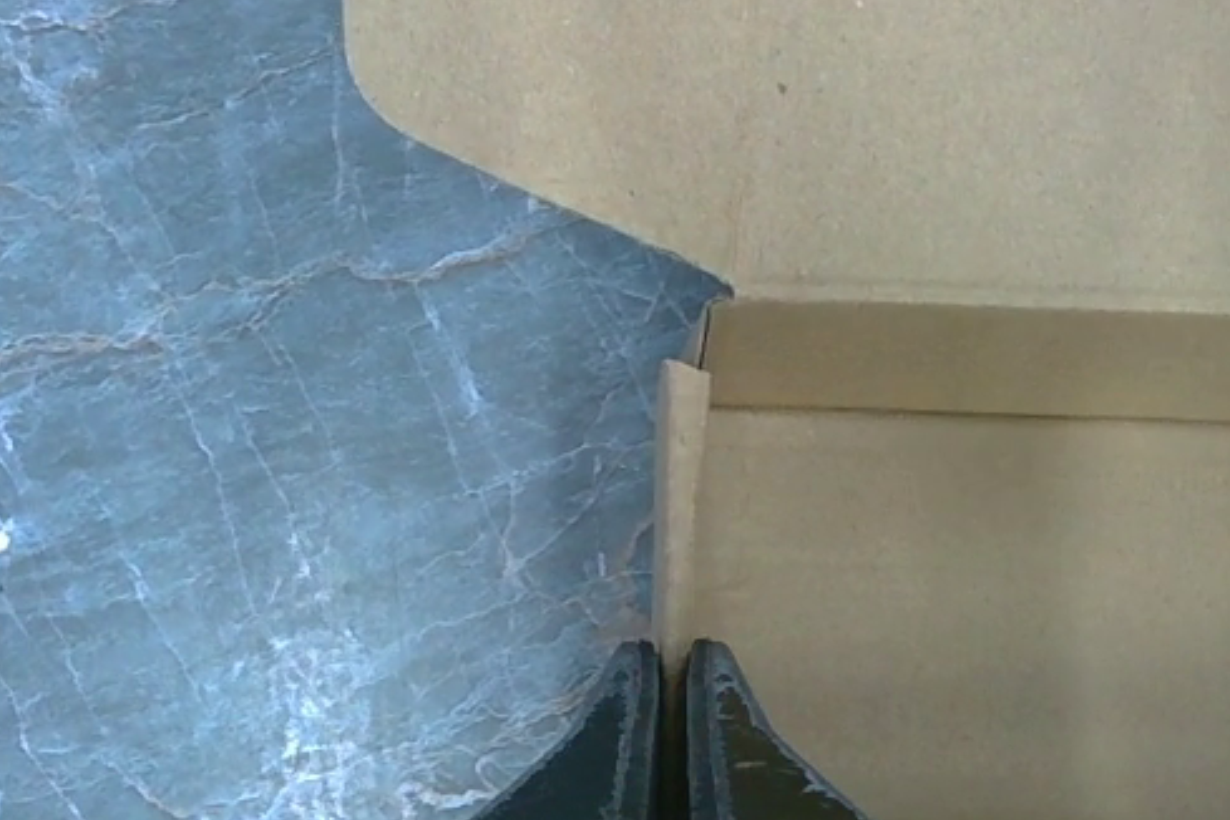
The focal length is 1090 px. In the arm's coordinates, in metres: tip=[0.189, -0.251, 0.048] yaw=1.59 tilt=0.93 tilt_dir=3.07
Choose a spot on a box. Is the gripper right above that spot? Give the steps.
Box: at (1216, 232)
Spot straight below the gripper: (653, 656)
Offset right in the image: about 0.069 m
Offset up in the image: about 0.057 m
Image right, in the arm's axes = (cos(yaw), sin(yaw)) = (cos(1.59), sin(1.59)) = (-0.019, 1.000)
Image up, in the arm's axes = (-sin(yaw), cos(yaw)) = (-1.000, -0.019)
Move = offset right * image right + offset up * image up = 0.069 * (-0.019, 1.000) + 0.057 * (-1.000, -0.019) = (-0.058, 0.068) m
Target = tip + move = (0.189, -0.251) + (-0.058, 0.068) = (0.131, -0.183) m
Length of the move = sqrt((-0.058)^2 + 0.068^2) = 0.089 m
Lined up (within 0.02 m)? 0.089 >= 0.02, so no
